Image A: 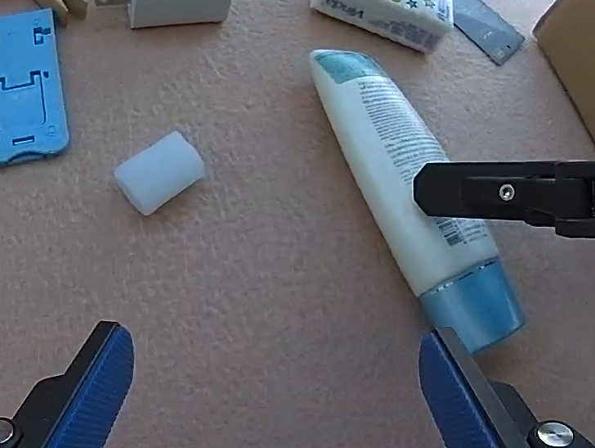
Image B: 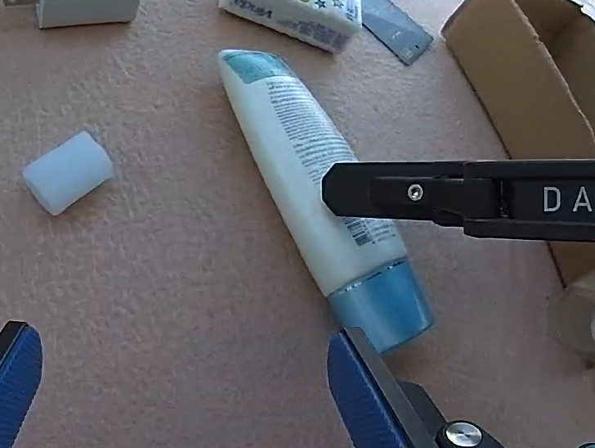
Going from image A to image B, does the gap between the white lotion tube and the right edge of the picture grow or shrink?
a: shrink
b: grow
b
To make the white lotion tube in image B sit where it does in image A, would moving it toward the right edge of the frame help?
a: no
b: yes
b
